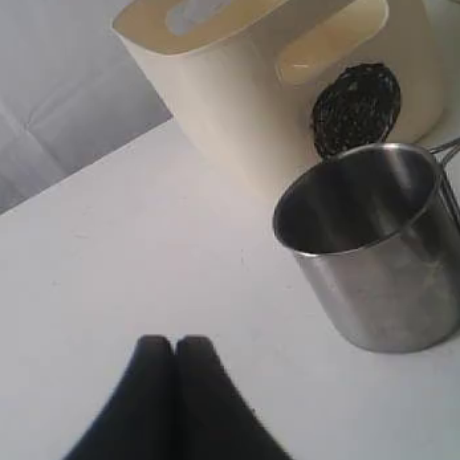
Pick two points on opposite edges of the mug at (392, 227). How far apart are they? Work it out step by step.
Physical span ≈ 10.4 cm
Edge pixels: (385, 144), (404, 351)
Span in the image = √((404 − 385)² + (351 − 144)²) = 208 px
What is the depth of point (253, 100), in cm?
39.9
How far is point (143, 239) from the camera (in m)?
0.553
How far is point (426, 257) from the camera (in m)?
0.292
